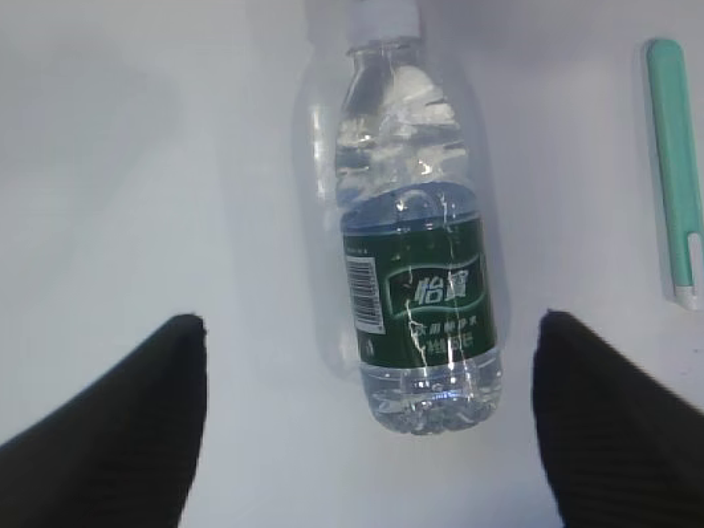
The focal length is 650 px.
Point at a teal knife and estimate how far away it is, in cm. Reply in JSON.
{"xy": [675, 163], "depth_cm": 31.1}
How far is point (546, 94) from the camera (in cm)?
31.3
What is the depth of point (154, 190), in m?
0.30
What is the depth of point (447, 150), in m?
0.27
